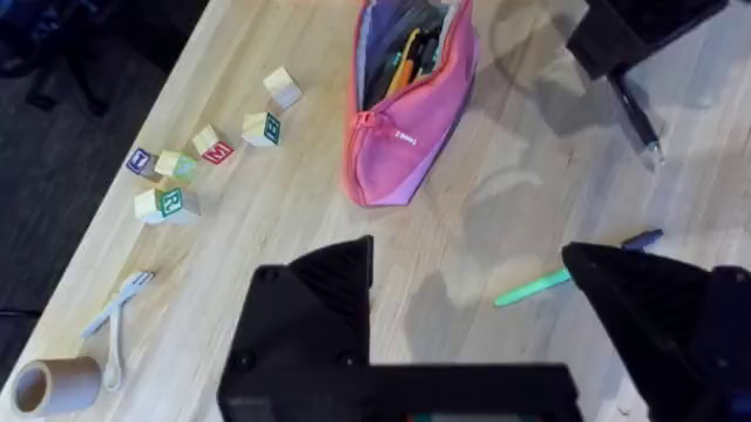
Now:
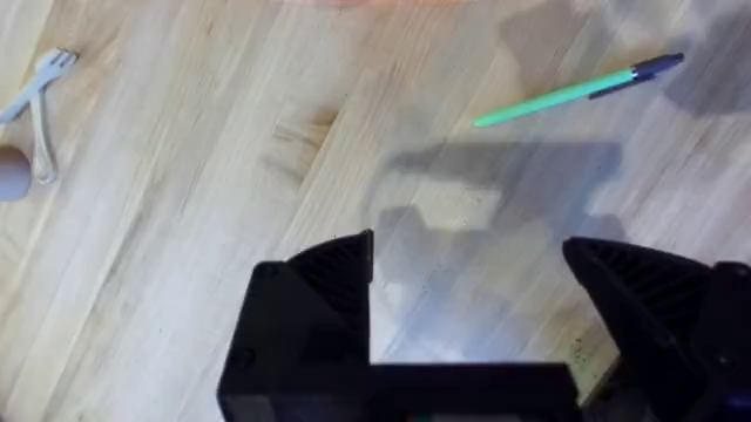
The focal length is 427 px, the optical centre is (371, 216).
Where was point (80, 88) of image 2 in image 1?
[153, 301]
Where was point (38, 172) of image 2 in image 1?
[108, 381]
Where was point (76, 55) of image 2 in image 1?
[153, 274]
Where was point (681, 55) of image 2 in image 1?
[659, 230]
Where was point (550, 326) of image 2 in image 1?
out of view
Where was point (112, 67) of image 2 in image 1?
[181, 281]
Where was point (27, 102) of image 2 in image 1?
[107, 317]
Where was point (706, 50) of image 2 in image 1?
[680, 225]
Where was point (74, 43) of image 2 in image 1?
[152, 265]
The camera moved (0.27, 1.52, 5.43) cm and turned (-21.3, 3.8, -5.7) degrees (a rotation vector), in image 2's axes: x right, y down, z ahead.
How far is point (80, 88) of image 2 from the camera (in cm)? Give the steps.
Same point in image 1: (153, 301)
Lens distortion: small
With the camera's turn undone = (153, 301) rotated by (21.3, -3.8, 5.7) degrees = (115, 116)
Parallax in x = 115 - 80 = 35 px
Pixels from centre = 115 - 371 = -256 px
Depth = (focal length · move right - pixels from centre · move ahead) / parallax = (427 · 0.27 - (-256) · 5.43) / 35 = (115.29 - (-1390.08)) / 35 = 1505.37 / 35 = 43.0 cm
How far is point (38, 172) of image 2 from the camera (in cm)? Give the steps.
Same point in image 1: (108, 381)
Lens distortion: small
With the camera's turn undone = (108, 381) rotated by (21.3, -3.8, 5.7) degrees = (77, 191)
Parallax in x = 77 - 38 = 39 px
Pixels from centre = 77 - 371 = -294 px
Depth = (focal length · move right - pixels from centre · move ahead) / parallax = (427 · 0.27 - (-294) · 5.43) / 39 = (115.29 - (-1596.42)) / 39 = 1711.71 / 39 = 43.9 cm
